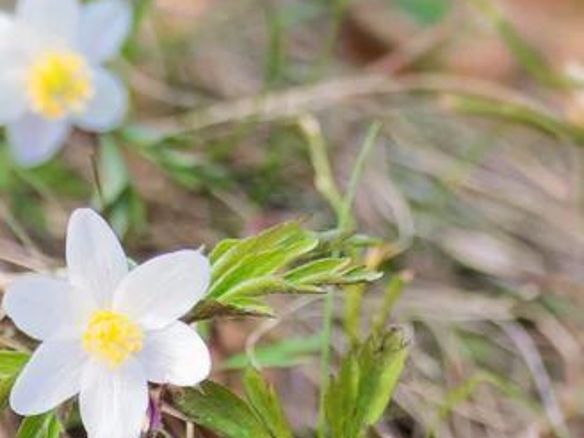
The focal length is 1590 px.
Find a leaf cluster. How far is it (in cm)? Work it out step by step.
Pixel: (278, 269)
Edge pixels: (189, 316), (362, 244)
Size in the image = √((362 − 189)² + (316 − 244)²) = 187 px
Physical size ≈ 2.7 cm
Distance = focal length × physical size / size in the image = 1590 × 2.7 / 187 = 23.0 cm
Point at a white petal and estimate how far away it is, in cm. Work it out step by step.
Pixel: (162, 289)
Edge pixels: (116, 312), (209, 264)
Size in the image = √((209 − 116)² + (312 − 264)²) = 105 px
Physical size ≈ 1.5 cm
Distance = focal length × physical size / size in the image = 1590 × 1.5 / 105 = 22.7 cm
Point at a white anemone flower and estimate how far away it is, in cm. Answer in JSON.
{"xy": [109, 333], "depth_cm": 22.7}
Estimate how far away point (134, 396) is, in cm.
22.3
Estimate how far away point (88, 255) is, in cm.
22.8
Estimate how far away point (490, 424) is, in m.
0.309
